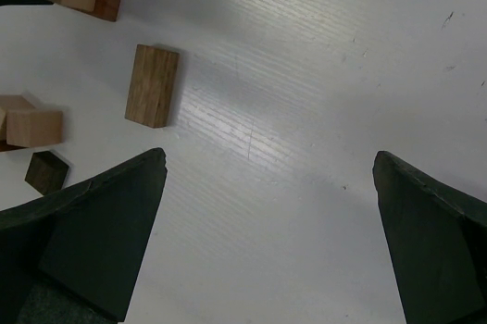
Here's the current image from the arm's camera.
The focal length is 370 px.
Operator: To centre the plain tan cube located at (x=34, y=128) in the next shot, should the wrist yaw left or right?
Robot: left
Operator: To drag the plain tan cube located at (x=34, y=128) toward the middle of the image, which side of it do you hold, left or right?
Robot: right
